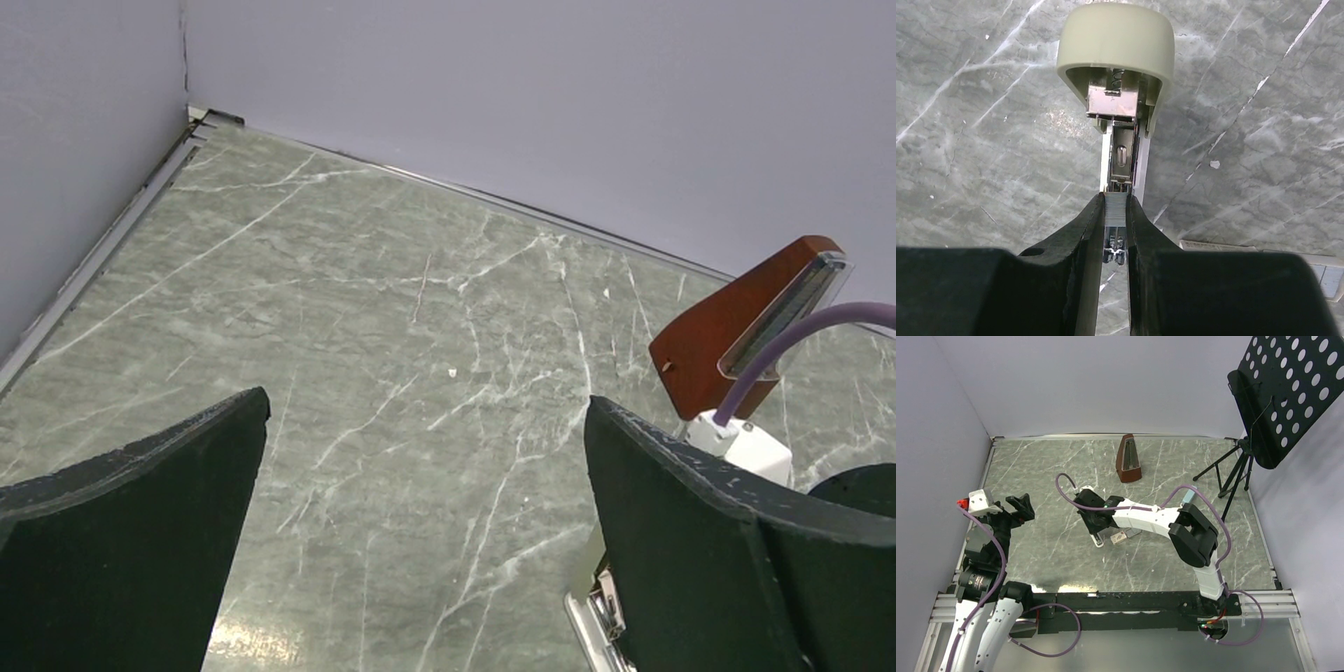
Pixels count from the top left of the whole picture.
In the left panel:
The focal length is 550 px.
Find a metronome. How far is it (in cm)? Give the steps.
Position in the image: (742, 330)
Edge pixels: (667, 388), (829, 240)
Size in the image = sqrt((829 - 667)^2 + (388 - 240)^2) = 219 px
True size: about 20.4 cm
Distance from the camera = focal length * true size / size in the image = 550 * 20.4 / 219 = 51.2 cm
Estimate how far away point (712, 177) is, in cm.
68.2
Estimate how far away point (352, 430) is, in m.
0.46
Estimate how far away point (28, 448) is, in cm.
37.7
